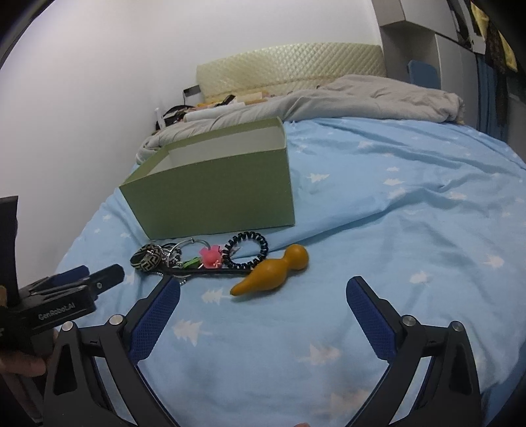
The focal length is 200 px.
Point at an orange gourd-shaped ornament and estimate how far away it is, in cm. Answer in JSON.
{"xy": [269, 275], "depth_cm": 18.4}
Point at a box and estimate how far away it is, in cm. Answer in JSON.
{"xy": [225, 180], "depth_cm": 23.0}
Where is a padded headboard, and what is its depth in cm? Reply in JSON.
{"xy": [280, 70], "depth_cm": 137.7}
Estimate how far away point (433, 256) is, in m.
0.165
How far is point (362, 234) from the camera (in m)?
0.221
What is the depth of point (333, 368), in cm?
11.7
